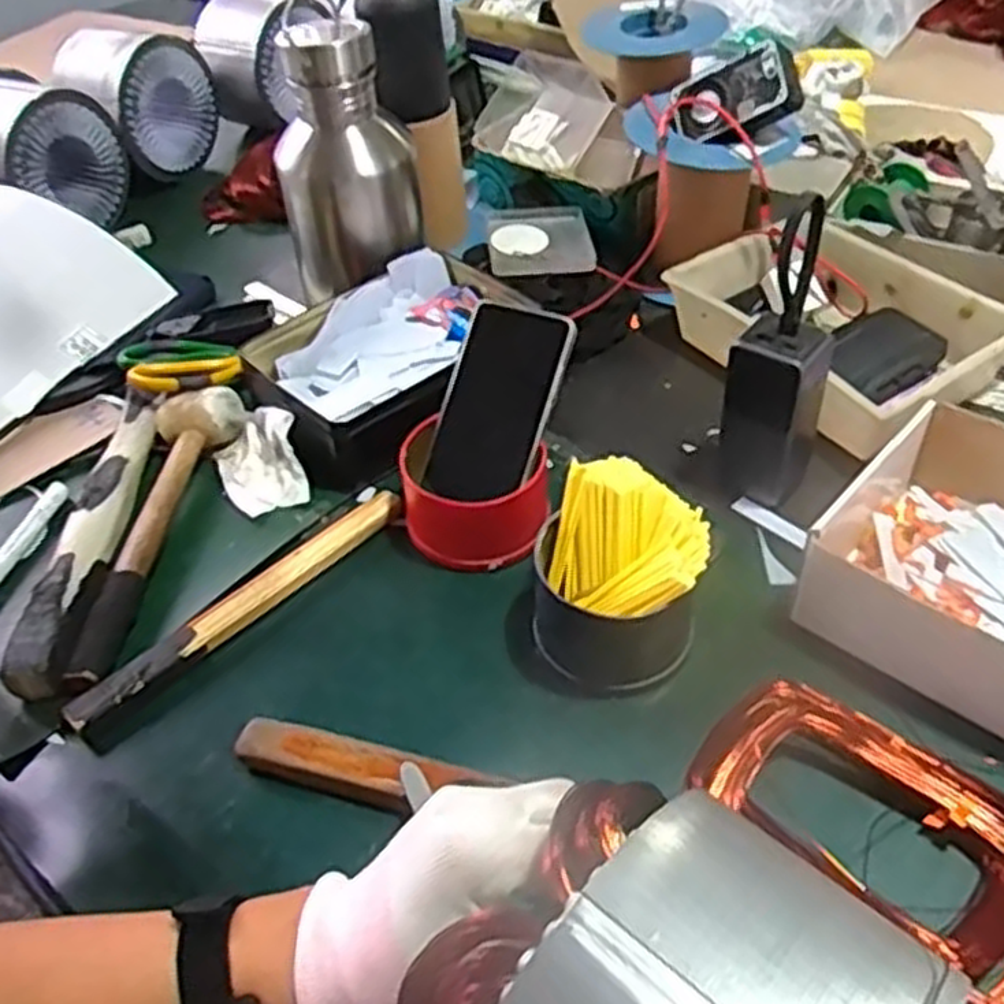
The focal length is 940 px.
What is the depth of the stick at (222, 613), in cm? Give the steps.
Edges: (68, 726), (399, 499)
True span parallel to the image plane ≈ 26.8 cm
Span in the image = sqrt((399 - 68)^2 + (726 - 499)^2) = 401 px
Distance = focal length * true span / span in the image = 940 * 26.8 / 401 = 62.8 cm
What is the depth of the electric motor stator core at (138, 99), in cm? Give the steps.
Edges: (75, 31), (207, 161)
True span parallel to the image plane ≈ 21.5 cm
Span in the image = sqrt((207 - 75)^2 + (161 - 31)^2) = 185 px
Distance = focal length * true span / span in the image = 940 * 21.5 / 185 = 109.2 cm
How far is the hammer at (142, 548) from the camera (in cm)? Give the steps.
Edges: (229, 386), (66, 686)
True span parallel to the image plane ≈ 24.3 cm
Span in the image = sqrt((229 - 66)^2 + (686 - 386)^2) = 341 px
Distance = focal length * true span / span in the image = 940 * 24.3 / 341 = 67.0 cm
